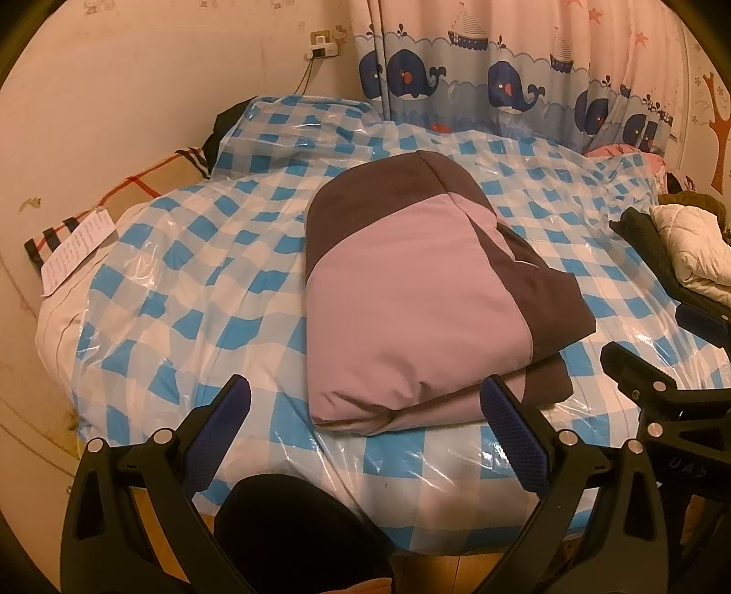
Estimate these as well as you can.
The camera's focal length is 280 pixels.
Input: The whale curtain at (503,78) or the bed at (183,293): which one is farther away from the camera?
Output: the whale curtain
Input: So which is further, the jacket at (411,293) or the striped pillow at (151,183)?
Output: the striped pillow
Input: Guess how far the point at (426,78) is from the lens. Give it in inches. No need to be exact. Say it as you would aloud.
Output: thirty-five inches
